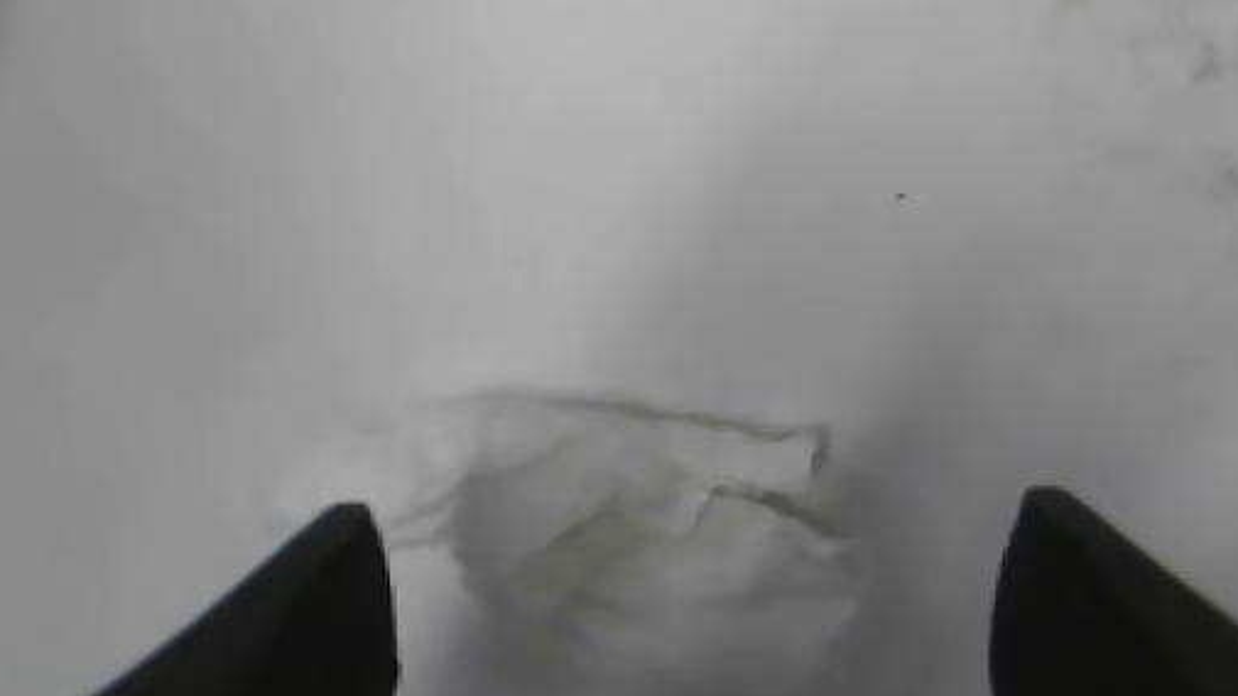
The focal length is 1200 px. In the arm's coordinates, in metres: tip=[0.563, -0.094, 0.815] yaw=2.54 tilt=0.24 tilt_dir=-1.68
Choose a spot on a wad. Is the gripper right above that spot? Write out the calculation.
Wad: pixel (631, 547)
Going straight down, the gripper lands at: (717, 503)
Error right in the image: about -0.012 m
Error up in the image: about -0.007 m
Image right, in the arm's axes = (cos(yaw), sin(yaw)) = (cos(2.54), sin(2.54)) = (-0.824, 0.566)
Image up, in the arm's axes = (-sin(yaw), cos(yaw)) = (-0.566, -0.824)
Move = error right * image right + error up * image up = -0.012 * (-0.824, 0.566) + (-0.007) * (-0.566, -0.824) = (0.014, -0.001) m
Goal = tip + move = (0.563, -0.094) + (0.014, -0.001) = (0.577, -0.095) m
Length of the move = sqrt(0.014^2 + (-0.001)^2) = 0.014 m
Lined up (within 0.02 m)? 0.014 < 0.02, so yes
